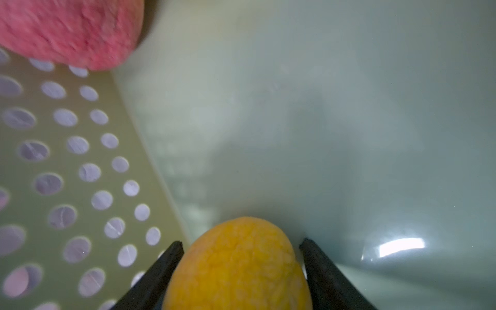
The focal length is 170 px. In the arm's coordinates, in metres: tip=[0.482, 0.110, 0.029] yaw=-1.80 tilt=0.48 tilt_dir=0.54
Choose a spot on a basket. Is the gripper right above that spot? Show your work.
Basket: pixel (80, 160)
Spot straight below the gripper: (250, 236)
Gap right in the image ≈ -0.094 m
Gap up in the image ≈ 0.044 m
Image right, in the arm's axes = (cos(yaw), sin(yaw)) = (cos(-1.80), sin(-1.80)) = (-0.227, -0.974)
Image up, in the arm's axes = (-sin(yaw), cos(yaw)) = (0.974, -0.227)
Move = gap right × image right + gap up × image up = -0.094 × (-0.227, -0.974) + 0.044 × (0.974, -0.227) = (0.064, 0.082) m
New position = tip + move = (0.482, 0.110) + (0.064, 0.082) = (0.546, 0.192) m
Distance to move = √(0.064² + 0.082²) = 0.104 m
Lined up (within 0.02 m)? 0.104 ≥ 0.02, so no
